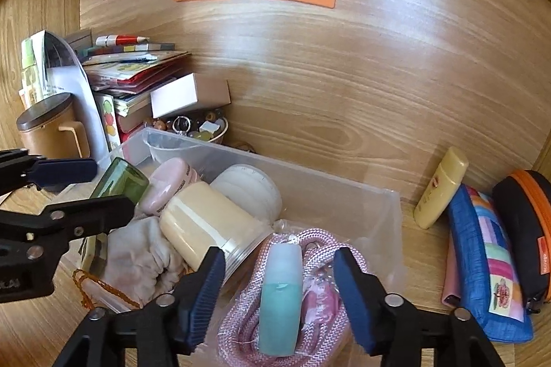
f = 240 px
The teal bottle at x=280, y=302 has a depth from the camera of 5 inches.
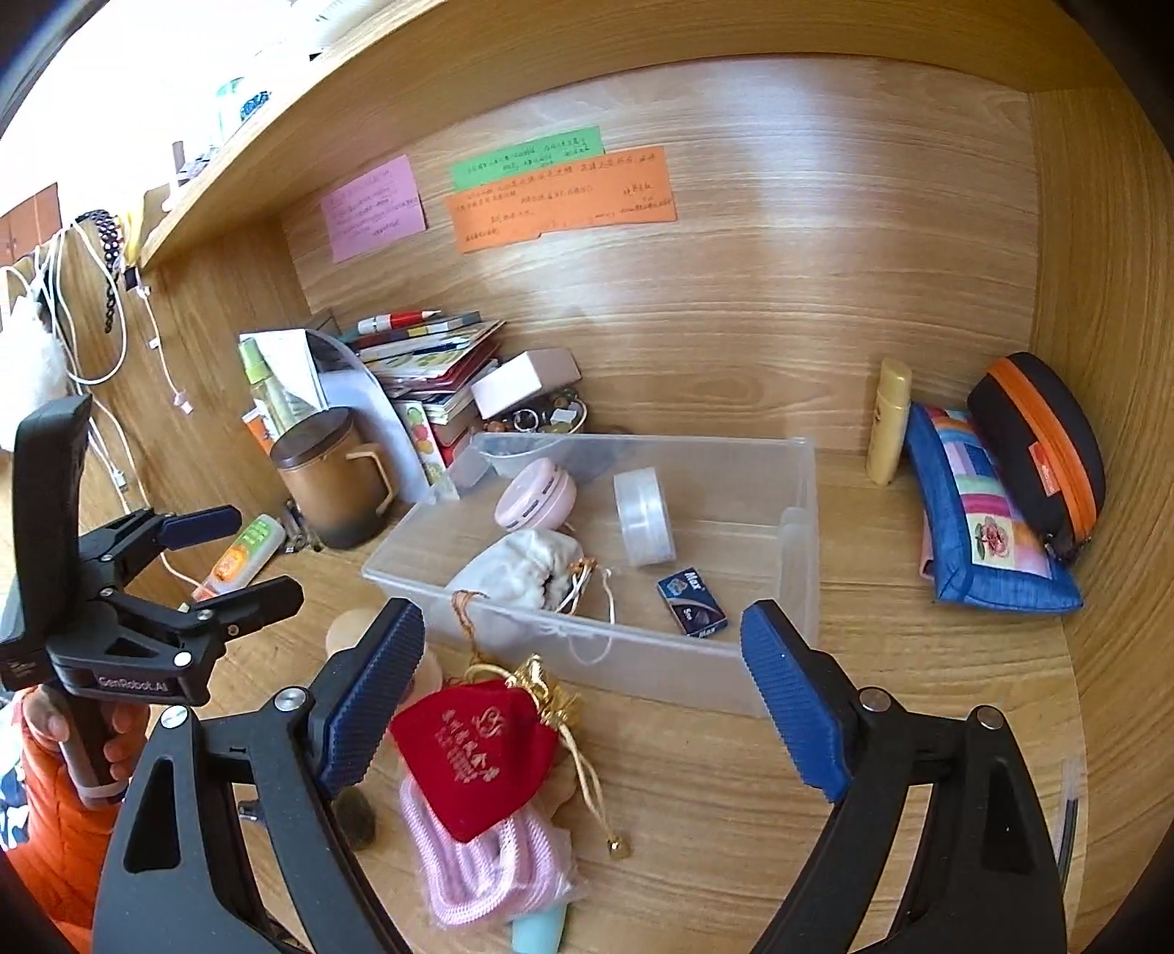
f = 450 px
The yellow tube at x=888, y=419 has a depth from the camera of 11 inches.
